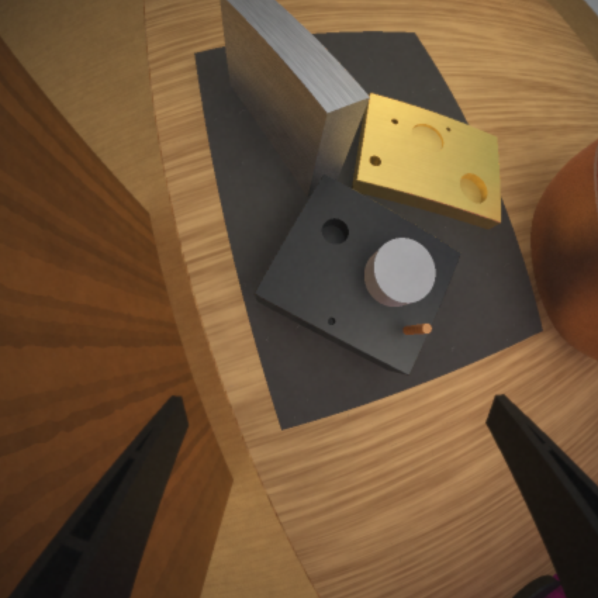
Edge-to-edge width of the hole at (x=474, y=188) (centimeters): 3.0
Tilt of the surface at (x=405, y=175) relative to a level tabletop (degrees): 0
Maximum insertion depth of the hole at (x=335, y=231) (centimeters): 1.5
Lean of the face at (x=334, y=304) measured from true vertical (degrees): 90
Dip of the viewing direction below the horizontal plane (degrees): 82
